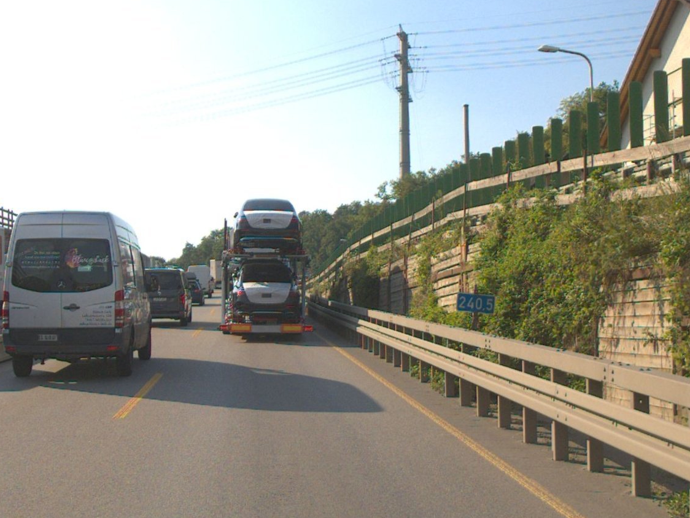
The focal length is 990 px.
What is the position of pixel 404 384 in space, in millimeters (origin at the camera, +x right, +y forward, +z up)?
(921, 15333, -1834)

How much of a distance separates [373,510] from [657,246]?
18.4 feet

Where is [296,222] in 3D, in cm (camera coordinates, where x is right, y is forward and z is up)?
(-128, 2594, 91)

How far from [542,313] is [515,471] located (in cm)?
569

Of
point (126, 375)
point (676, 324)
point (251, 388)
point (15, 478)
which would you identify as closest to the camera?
point (15, 478)

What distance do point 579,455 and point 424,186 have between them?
1730 centimetres

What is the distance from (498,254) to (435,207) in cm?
637

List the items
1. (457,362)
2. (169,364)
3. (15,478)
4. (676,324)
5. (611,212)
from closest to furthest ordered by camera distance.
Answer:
1. (15,478)
2. (676,324)
3. (611,212)
4. (457,362)
5. (169,364)

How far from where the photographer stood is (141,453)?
8.76 m

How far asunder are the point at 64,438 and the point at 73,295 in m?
5.48

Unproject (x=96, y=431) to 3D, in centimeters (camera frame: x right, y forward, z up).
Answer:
(-256, 1007, -169)

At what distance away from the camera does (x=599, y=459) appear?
8.49m

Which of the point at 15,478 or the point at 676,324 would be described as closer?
the point at 15,478

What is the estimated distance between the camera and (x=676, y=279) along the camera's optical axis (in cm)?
1036

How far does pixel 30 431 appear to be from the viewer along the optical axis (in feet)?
32.6

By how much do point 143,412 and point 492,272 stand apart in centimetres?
653

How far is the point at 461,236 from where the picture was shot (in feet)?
63.1

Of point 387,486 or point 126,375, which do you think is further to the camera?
point 126,375

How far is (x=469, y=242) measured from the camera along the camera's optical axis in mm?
18400

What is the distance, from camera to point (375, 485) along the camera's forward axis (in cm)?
752

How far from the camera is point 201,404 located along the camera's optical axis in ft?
40.9

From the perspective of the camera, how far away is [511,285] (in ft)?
48.2

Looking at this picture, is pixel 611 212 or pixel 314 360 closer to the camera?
pixel 611 212
